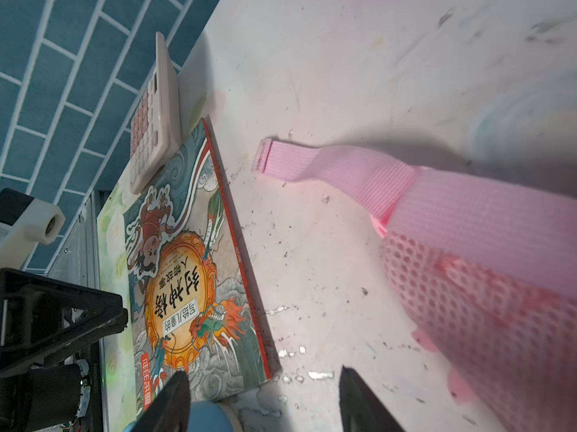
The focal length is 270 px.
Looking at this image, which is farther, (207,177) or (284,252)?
(207,177)

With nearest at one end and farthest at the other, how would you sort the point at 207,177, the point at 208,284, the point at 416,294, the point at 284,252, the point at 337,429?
1. the point at 416,294
2. the point at 337,429
3. the point at 284,252
4. the point at 208,284
5. the point at 207,177

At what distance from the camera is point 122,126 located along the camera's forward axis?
0.419 m

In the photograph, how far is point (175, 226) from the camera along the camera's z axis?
26.9 cm

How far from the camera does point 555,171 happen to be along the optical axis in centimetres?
11.9

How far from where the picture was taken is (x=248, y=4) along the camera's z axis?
0.902 ft

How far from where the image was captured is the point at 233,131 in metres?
0.248

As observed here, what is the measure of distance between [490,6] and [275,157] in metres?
0.134

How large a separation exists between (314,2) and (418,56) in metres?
0.105

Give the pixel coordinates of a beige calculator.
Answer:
[155,115]

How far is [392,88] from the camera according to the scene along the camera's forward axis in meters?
0.166

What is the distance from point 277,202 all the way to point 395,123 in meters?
0.087

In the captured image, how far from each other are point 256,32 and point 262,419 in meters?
0.297

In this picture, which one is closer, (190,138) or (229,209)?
(229,209)

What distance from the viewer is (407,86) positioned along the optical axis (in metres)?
0.161

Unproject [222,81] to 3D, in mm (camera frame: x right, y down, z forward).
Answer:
(-69, -128, 276)

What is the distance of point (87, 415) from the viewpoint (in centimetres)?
29.3

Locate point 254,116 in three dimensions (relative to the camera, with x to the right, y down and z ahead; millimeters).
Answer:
(-30, -80, 235)
